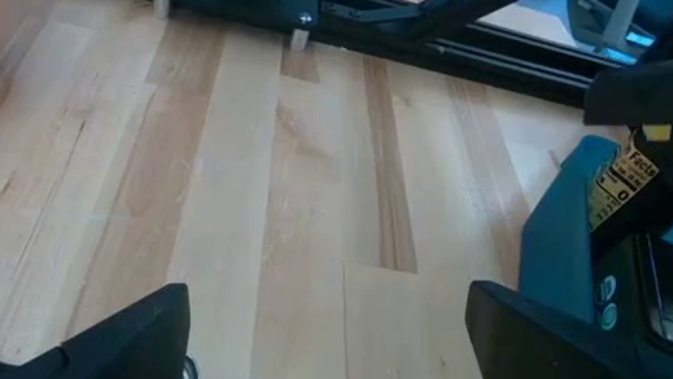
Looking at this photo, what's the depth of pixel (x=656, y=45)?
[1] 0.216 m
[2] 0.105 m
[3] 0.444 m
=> [3]
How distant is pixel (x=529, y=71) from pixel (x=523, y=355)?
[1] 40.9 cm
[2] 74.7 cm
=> [1]
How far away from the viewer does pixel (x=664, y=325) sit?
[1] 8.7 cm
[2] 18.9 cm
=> [2]
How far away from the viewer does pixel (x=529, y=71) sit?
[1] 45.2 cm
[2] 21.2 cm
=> [1]
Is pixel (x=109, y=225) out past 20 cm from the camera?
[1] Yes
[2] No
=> [1]
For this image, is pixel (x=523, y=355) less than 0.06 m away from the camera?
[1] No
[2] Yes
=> [1]
